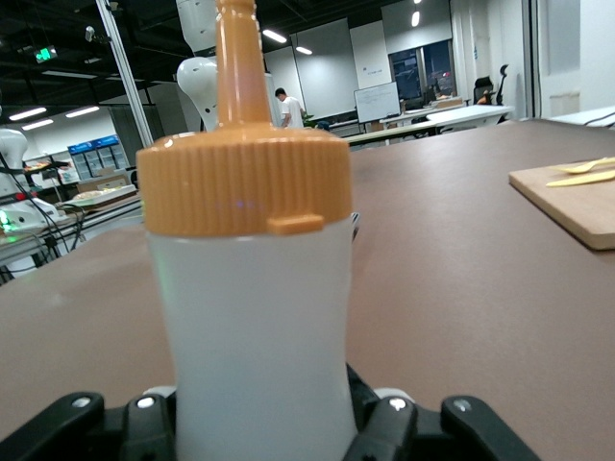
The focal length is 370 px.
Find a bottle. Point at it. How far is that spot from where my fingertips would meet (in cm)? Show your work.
Where the fingertips would meet: pixel (285, 367), depth ≈ 16.4 cm
Bottle: pixel (248, 204), depth ≈ 7.0 cm
Forward = object depth - fingertip depth = 7.0 - 16.4 = -9.4 cm
Right of the fingertips ≈ -0.1 cm
Down from the fingertips ≈ -6.5 cm
Distance = √(forward² + right² + down²) = √((-9.4)² + (-0.1)² + (-6.5)²) = 11.4 cm
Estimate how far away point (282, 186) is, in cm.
7.1
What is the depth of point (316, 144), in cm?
7.5
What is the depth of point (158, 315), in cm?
40.0
